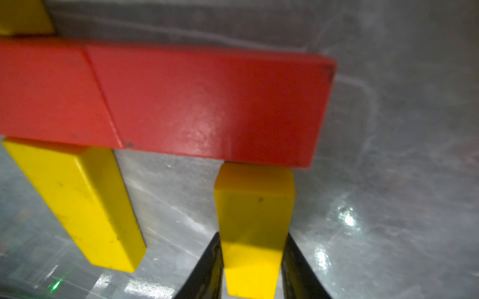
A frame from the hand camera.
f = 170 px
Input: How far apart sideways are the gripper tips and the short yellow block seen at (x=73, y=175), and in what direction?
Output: 2.7 in left
